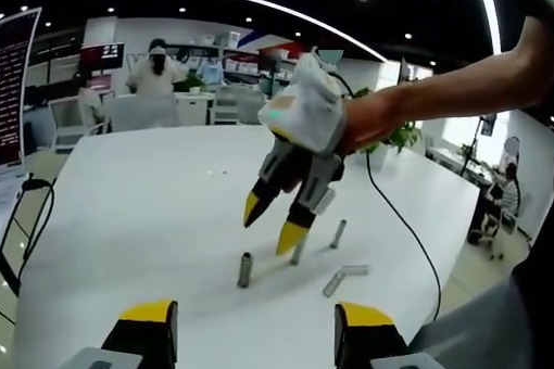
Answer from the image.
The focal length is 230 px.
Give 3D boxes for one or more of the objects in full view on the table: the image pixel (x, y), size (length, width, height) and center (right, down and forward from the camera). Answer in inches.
small metal cylinder: [247, 261], [0.6, 0.3, 2.2], [-1.6, 4.6, 11.1] in

